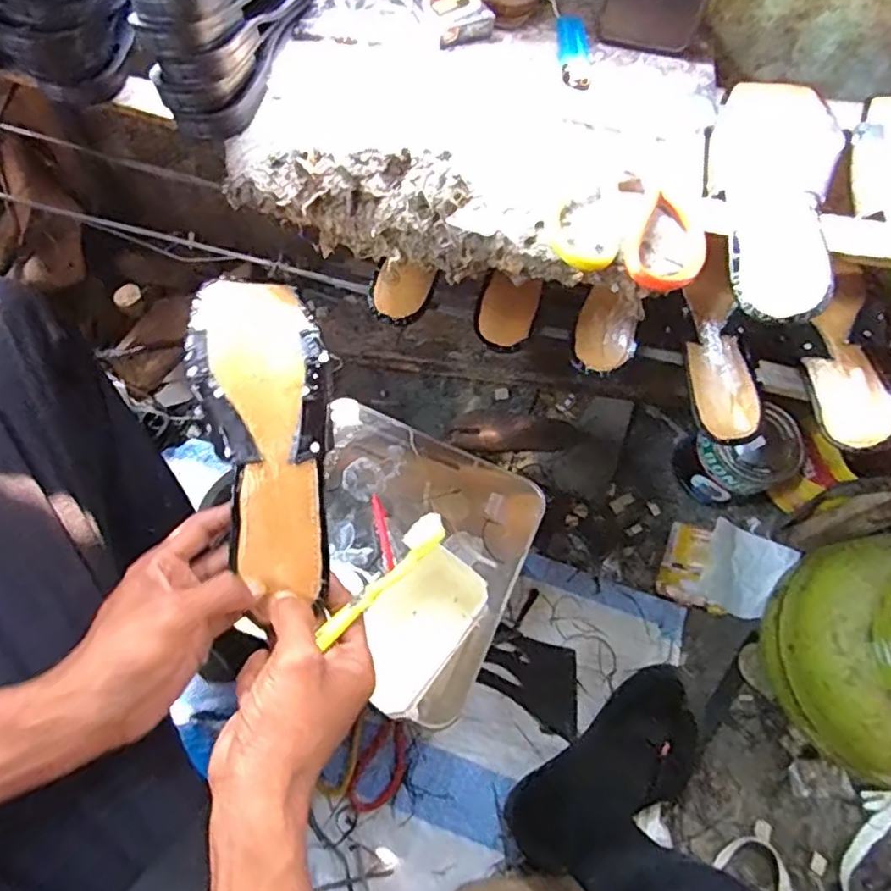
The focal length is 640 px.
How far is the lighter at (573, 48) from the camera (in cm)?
52.1
